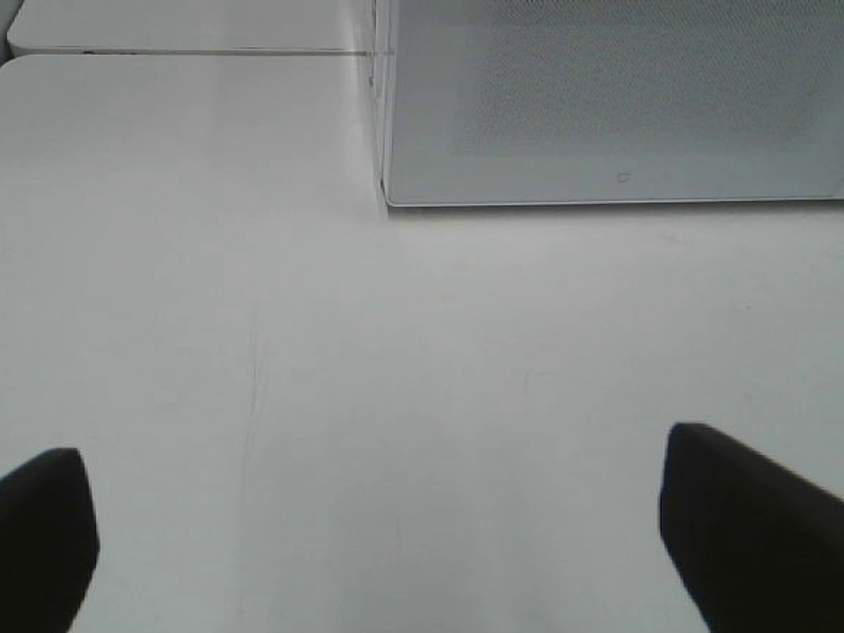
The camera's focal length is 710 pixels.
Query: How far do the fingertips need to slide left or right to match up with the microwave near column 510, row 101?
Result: The left/right gap between the gripper fingers and the microwave measures 90 millimeters to the right.
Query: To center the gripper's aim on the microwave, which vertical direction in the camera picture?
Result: In the wrist camera frame, the gripper points at the microwave by going up.
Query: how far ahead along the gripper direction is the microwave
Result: The gripper's remaining advance to be level with the microwave is 383 millimeters.
